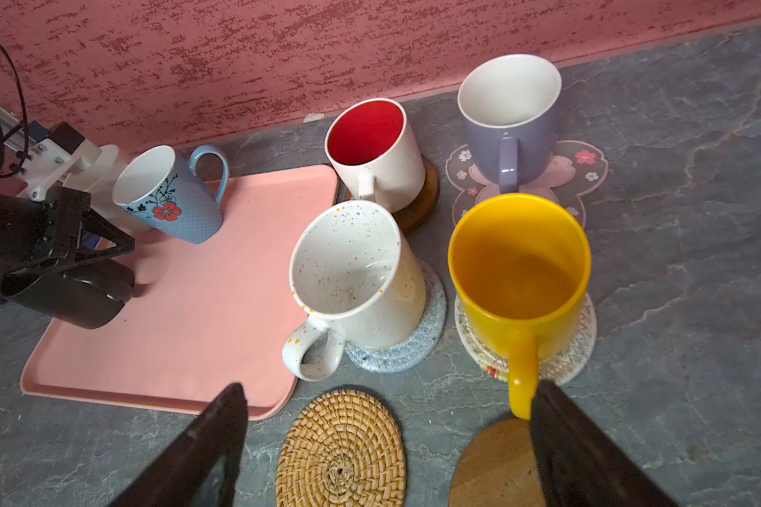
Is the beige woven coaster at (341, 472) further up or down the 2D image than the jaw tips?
Down.

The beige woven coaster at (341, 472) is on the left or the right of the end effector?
left

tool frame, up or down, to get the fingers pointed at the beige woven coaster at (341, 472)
down

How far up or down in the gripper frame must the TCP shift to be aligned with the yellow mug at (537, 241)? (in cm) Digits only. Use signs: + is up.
-5.6

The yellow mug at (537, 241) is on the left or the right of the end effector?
right

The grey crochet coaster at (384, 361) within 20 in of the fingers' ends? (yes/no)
Yes.

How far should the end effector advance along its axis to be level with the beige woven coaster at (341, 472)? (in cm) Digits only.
9.6

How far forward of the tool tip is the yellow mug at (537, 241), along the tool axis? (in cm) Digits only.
15.9

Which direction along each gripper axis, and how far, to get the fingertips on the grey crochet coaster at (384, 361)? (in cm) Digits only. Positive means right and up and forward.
(0.4, -16.6, 15.5)

